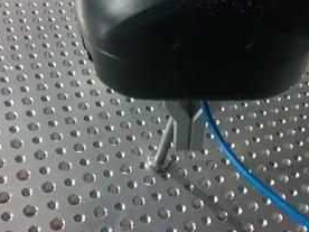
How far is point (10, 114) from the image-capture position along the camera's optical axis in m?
0.276

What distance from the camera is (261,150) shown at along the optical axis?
0.304m

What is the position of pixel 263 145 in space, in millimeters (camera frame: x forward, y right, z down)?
(306, 99, 26)

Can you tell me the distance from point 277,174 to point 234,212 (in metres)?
0.059

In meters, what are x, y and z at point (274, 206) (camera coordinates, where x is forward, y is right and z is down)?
(0.264, 0.095, 0.071)

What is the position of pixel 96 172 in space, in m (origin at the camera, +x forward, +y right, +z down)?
(0.253, -0.043, 0.042)

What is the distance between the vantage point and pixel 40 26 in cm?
35.6

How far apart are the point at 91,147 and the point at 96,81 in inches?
3.02

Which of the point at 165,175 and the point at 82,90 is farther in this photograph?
the point at 82,90

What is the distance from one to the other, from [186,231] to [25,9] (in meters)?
0.284

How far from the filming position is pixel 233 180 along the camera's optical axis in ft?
0.895

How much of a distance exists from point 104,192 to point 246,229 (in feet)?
0.356

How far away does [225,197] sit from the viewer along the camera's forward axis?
26.1cm

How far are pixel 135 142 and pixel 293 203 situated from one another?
0.137 metres

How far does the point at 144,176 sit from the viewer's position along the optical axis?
0.852ft

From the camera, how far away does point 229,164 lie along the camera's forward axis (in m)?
0.284

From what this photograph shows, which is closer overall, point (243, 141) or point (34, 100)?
point (34, 100)

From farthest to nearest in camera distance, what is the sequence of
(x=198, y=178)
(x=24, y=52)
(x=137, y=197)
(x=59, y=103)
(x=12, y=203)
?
(x=24, y=52)
(x=59, y=103)
(x=198, y=178)
(x=137, y=197)
(x=12, y=203)

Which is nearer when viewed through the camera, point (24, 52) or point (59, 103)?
point (59, 103)

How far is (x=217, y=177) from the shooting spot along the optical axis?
10.79 inches

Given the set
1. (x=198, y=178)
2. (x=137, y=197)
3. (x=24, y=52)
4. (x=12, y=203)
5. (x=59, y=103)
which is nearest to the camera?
(x=12, y=203)

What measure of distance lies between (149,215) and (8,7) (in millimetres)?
268

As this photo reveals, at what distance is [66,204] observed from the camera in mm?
232
